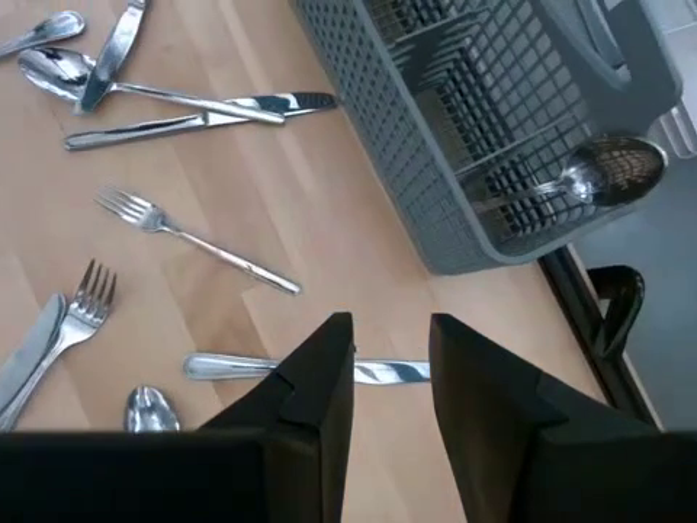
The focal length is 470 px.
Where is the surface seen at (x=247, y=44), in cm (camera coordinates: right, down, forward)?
(-8.6, -18.6, 40.2)

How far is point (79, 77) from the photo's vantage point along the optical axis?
376mm

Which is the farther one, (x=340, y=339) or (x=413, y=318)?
(x=413, y=318)

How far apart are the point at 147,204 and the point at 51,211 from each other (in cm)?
7.2

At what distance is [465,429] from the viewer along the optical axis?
0.08m

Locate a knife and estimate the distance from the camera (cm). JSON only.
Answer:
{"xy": [233, 368], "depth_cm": 36.6}

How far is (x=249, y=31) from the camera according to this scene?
0.40 meters

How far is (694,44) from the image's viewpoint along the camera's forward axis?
1165mm

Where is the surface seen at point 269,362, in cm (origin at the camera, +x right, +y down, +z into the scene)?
(-6.2, 7.9, 37.0)

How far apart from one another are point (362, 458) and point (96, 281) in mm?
248

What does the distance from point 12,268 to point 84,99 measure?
14.2 centimetres

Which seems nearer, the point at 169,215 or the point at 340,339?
the point at 340,339

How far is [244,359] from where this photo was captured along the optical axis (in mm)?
368

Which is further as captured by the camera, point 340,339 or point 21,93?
point 21,93

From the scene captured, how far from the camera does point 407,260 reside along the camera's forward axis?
39.6 cm

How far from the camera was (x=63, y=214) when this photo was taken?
365 millimetres

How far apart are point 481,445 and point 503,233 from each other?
348 millimetres

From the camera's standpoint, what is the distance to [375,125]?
343mm
